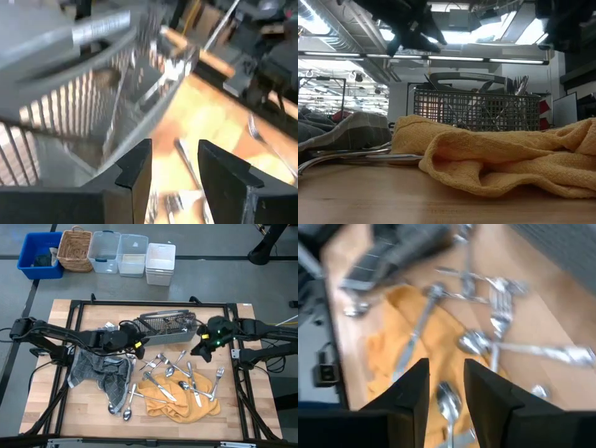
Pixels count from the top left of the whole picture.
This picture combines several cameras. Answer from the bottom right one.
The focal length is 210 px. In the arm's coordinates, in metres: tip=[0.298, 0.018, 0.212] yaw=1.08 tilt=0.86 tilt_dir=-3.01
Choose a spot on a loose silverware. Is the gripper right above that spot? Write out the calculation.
Loose silverware: at (499, 314)
Going straight down, the gripper lands at: (525, 385)
Error right in the picture ≈ -0.022 m
Error up in the picture ≈ 0.104 m
Picture right, in the arm's axes = (cos(yaw), sin(yaw)) = (cos(1.08), sin(1.08)) = (0.471, 0.882)
Picture up, in the arm's axes = (-sin(yaw), cos(yaw)) = (-0.882, 0.471)
Move = error right * picture right + error up * picture up = -0.022 * (0.471, 0.882) + 0.104 * (-0.882, 0.471) = (-0.102, 0.030) m
New position = tip + move = (0.298, 0.018) + (-0.102, 0.030) = (0.196, 0.048) m
Length of the move = sqrt((-0.102)^2 + 0.030^2) = 0.106 m
Lined up (within 0.02 m)? 0.106 >= 0.02, so no
